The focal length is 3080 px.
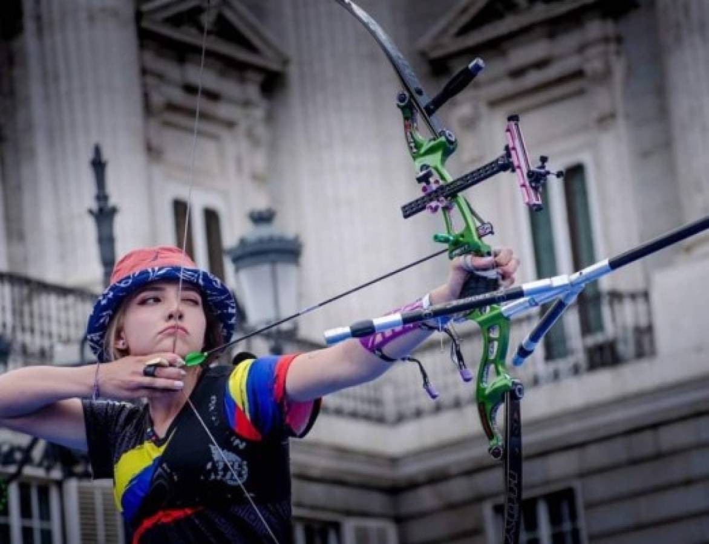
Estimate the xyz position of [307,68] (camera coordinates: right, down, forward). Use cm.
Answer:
(-53, -230, 3469)

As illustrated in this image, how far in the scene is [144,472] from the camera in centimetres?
1016

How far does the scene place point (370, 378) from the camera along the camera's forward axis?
9.89 meters

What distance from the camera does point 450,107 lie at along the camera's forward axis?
1364 inches

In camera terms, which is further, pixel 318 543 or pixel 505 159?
pixel 318 543

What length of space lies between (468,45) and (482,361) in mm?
24061

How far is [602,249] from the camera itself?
32875 mm

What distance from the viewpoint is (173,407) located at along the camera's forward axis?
10.3 metres

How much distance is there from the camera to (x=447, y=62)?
113ft

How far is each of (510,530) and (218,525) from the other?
942 mm

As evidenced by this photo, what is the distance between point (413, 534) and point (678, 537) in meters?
3.41

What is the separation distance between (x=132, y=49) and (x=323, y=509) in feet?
17.2

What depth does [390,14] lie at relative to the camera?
1356 inches

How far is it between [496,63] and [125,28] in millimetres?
4411

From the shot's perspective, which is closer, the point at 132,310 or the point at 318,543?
the point at 132,310

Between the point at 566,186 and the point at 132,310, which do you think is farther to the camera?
the point at 566,186

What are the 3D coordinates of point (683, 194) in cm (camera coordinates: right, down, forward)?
(341, -80, 3189)

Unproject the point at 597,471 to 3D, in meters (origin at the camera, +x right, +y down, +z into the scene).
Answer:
(2.47, 2.02, 31.22)

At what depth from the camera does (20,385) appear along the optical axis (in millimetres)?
10281

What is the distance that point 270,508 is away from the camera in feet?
32.8

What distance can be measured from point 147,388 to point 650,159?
23.1m
